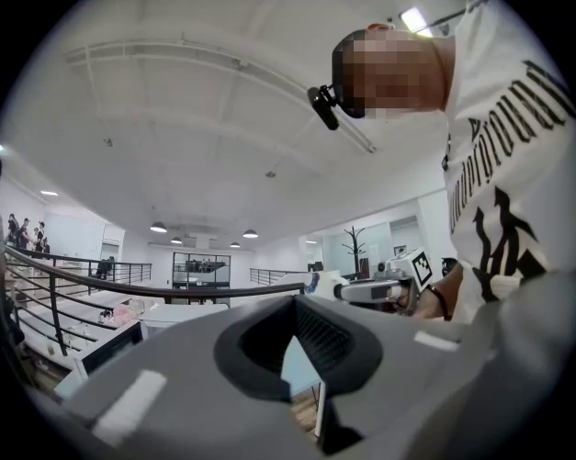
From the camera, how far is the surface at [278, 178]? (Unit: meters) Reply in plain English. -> The depth of the surface at [278, 178] is 3.79 metres.
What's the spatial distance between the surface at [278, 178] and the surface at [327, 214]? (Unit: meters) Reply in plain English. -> The real-world distance between the surface at [278, 178] and the surface at [327, 214] is approximately 1.69 metres.
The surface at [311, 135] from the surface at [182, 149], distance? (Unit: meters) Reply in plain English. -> The straight-line distance between the surface at [311, 135] and the surface at [182, 149] is 2.80 metres.
